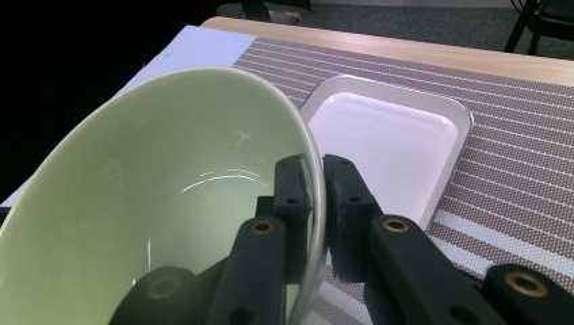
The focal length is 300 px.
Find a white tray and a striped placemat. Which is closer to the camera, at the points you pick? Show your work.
White tray: at (395, 127), depth ≈ 27.7 cm
Striped placemat: at (502, 222), depth ≈ 20.9 cm
Comparison: 20.9 < 27.7
Answer: striped placemat
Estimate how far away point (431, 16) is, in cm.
134.9
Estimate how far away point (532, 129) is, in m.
0.240
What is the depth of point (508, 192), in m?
0.219
